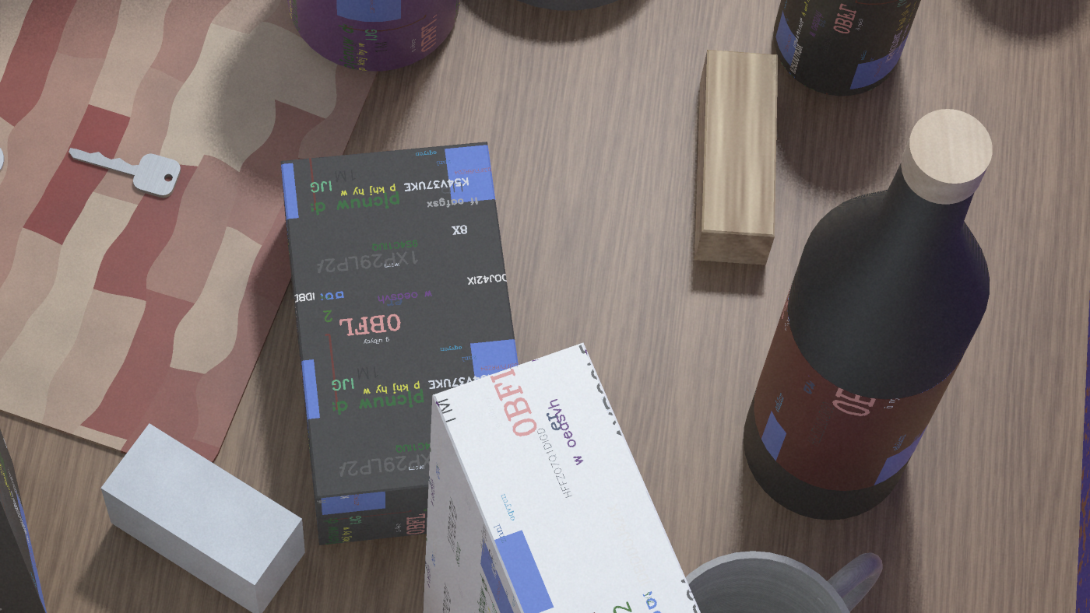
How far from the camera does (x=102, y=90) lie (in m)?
1.28

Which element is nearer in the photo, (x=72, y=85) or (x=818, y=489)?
(x=818, y=489)

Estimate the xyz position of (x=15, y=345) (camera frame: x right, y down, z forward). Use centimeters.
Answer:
(-24.3, 1.8, 122.7)

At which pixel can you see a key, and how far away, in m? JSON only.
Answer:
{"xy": [142, 173], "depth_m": 1.262}

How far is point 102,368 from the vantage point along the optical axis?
122.5cm

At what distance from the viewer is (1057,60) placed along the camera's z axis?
1.32 meters

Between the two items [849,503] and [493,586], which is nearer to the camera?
[493,586]

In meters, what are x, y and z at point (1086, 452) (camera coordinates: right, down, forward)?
(0.249, 0.067, 1.229)

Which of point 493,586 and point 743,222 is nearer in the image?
point 493,586

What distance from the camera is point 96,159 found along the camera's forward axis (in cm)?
126.4

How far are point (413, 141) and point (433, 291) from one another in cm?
12.8

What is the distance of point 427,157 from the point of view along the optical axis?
1205 mm

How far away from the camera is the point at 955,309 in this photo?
103.6cm

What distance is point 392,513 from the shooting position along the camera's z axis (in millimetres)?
1168

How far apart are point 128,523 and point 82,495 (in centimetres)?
3.7

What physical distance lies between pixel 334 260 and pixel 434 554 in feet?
0.53

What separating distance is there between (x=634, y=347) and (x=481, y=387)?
30.6cm

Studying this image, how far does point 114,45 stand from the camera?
129.2 cm

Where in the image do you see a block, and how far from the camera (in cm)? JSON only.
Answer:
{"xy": [736, 157], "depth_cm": 125.2}
